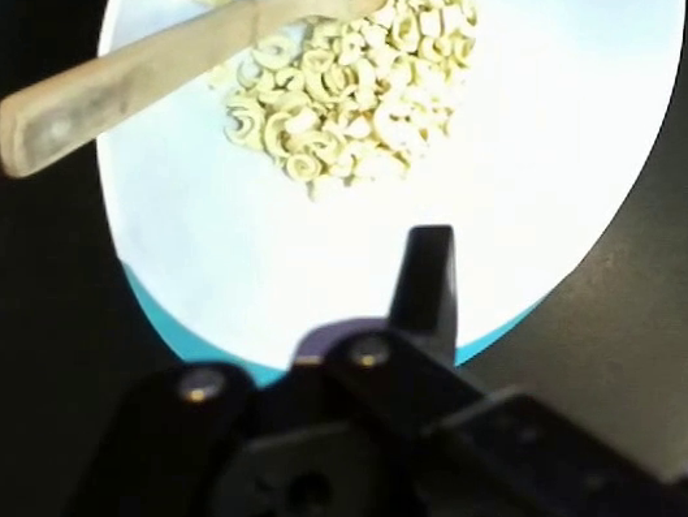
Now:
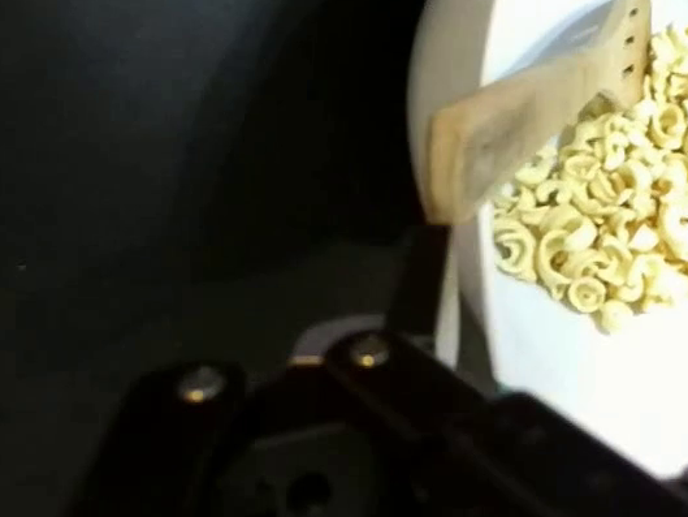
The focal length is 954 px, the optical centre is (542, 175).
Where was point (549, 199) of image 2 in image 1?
[284, 85]
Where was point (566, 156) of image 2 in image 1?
[305, 49]
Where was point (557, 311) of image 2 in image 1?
[276, 176]
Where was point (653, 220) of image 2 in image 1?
[370, 113]
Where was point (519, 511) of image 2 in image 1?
on the gripper
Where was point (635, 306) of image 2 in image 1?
[345, 180]
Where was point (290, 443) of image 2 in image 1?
on the gripper
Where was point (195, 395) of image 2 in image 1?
on the gripper
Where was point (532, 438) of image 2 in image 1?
on the gripper
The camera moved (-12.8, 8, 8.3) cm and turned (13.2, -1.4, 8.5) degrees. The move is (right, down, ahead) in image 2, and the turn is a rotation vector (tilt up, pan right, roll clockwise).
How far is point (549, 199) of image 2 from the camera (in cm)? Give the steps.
Same point in image 1: (284, 85)
Lens distortion: small
Without the rotation = (284, 85) rotated by (-13.2, 1.4, -8.5) degrees = (312, 343)
Parallax in x = 312 - 549 = -237 px
Pixels from centre = 312 - 542 = -230 px
Depth = (focal length * move right - pixels from centre * move ahead) / parallax = (954 * (-12.8) - (-230) * 8.3) / (-237) = (-12211.2 - (-1909)) / (-237) = -10302.2 / (-237) = 43.5 cm
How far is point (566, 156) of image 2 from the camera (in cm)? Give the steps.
Same point in image 1: (305, 49)
Lens distortion: small
Without the rotation = (305, 49) rotated by (-13.2, 1.4, -8.5) degrees = (330, 304)
Parallax in x = 330 - 566 = -236 px
Pixels from centre = 330 - 542 = -212 px
Depth = (focal length * move right - pixels from centre * move ahead) / parallax = (954 * (-12.8) - (-212) * 8.3) / (-236) = (-12211.2 - (-1759.6)) / (-236) = -10451.6 / (-236) = 44.3 cm
